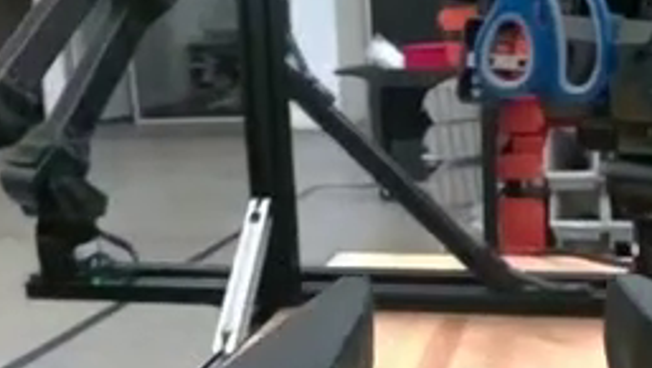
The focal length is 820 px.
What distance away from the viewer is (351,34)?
16.769 ft

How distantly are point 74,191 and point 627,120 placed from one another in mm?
586

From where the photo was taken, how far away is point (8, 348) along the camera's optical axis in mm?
3036

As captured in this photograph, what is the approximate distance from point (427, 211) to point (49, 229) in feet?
1.291

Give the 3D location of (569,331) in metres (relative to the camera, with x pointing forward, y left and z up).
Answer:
(0.690, -0.209, -0.126)

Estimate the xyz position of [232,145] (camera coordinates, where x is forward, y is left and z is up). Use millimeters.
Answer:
(5574, 610, 257)

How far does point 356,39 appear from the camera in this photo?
5.117 meters

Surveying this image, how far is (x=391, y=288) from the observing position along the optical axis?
2.592 feet

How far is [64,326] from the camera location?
10.623 feet

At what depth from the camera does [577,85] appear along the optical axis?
0.448 m

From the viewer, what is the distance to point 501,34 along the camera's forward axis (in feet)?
1.683

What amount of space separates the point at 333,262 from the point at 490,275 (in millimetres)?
201

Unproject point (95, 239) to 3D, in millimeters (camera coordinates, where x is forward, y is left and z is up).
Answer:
(911, 245, -59)

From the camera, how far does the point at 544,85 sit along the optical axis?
472 mm

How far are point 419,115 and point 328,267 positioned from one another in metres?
3.007

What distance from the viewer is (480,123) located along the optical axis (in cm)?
269.8
